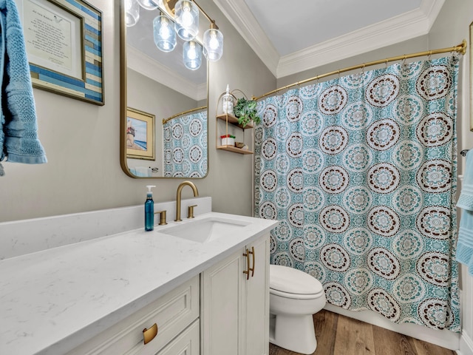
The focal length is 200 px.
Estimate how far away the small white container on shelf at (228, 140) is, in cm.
151.8
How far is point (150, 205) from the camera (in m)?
0.934
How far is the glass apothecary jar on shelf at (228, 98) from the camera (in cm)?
155.3
